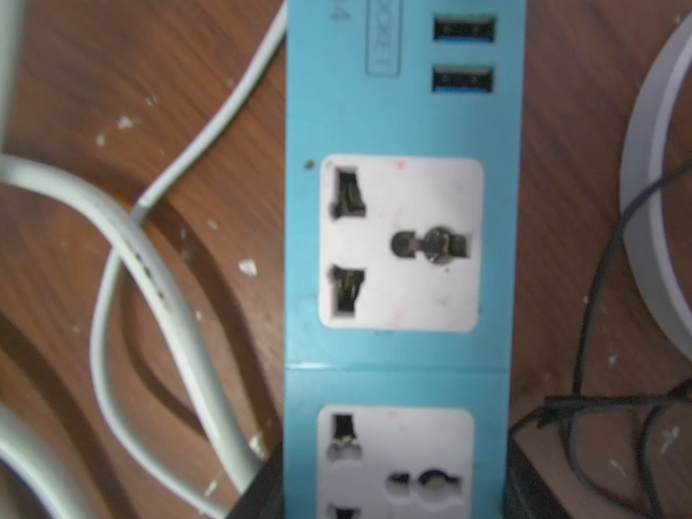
To point right at the strip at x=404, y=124, the image-frame shift for the gripper is up.
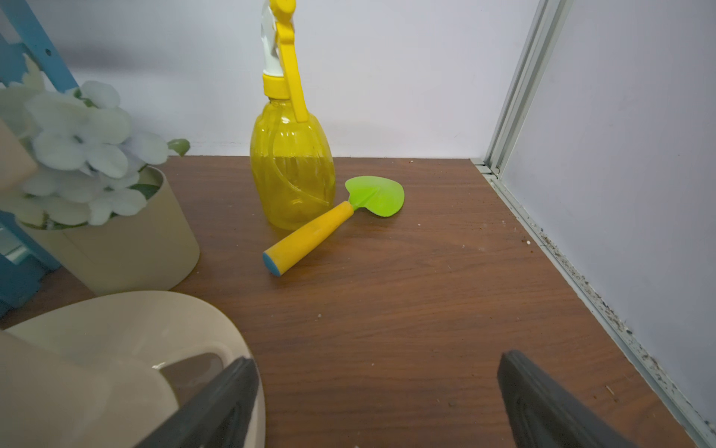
To point right at the yellow spray bottle at x=292, y=171, the image-frame shift for the gripper is up.
